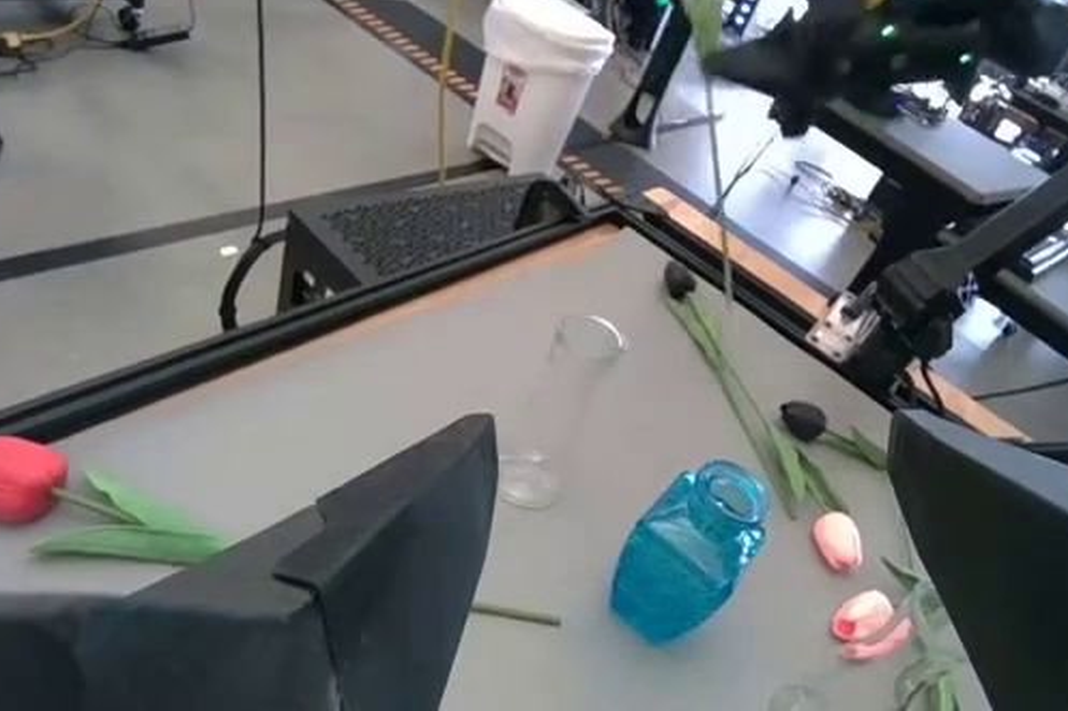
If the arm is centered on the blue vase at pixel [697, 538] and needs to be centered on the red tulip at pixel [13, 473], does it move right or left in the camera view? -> left
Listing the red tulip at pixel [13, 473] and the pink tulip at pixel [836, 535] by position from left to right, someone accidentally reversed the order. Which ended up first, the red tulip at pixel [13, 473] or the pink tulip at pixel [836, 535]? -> the pink tulip
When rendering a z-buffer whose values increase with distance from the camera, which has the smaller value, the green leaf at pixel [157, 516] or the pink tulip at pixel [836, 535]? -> the green leaf
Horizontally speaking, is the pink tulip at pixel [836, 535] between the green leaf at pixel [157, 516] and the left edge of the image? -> no
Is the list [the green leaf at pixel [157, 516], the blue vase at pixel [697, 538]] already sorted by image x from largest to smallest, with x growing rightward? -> no
